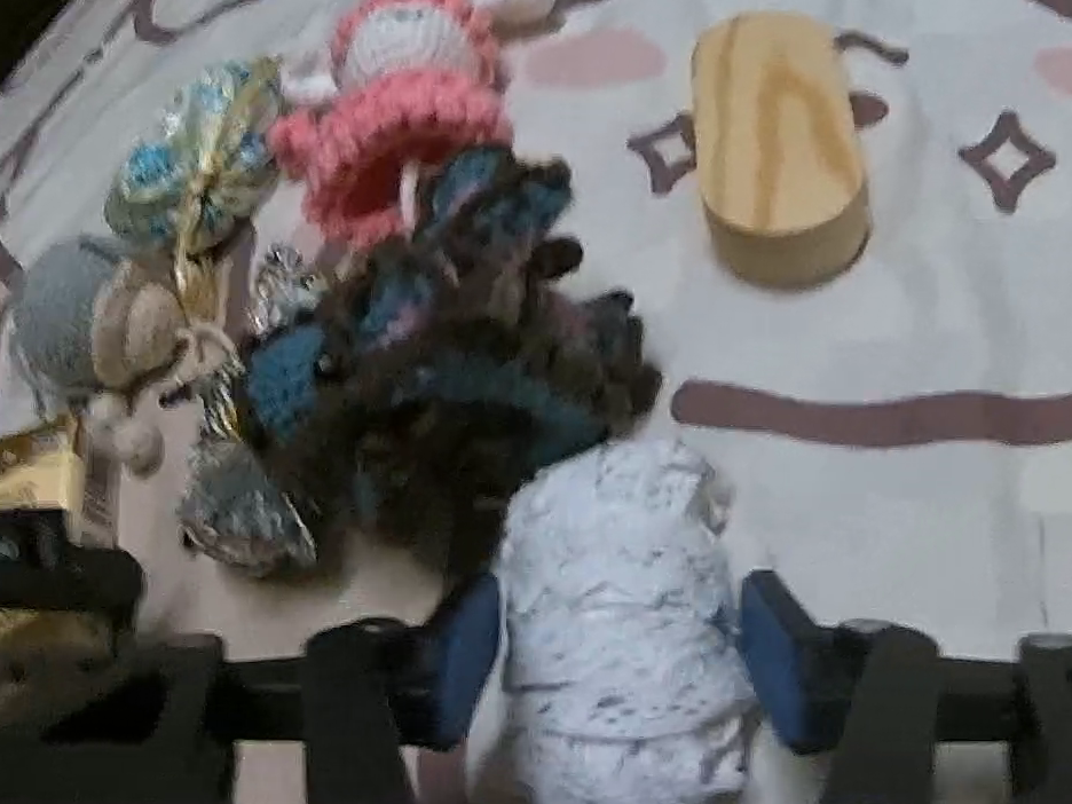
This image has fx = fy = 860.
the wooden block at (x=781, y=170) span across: 4 cm
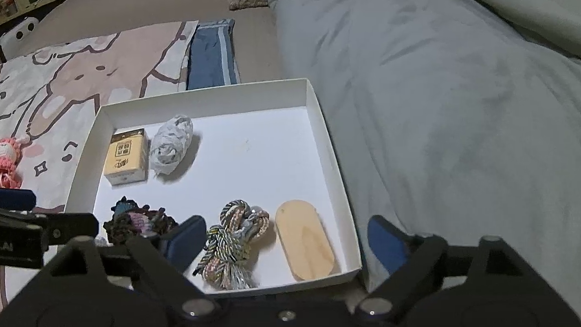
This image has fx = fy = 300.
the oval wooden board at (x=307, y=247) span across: 5 cm
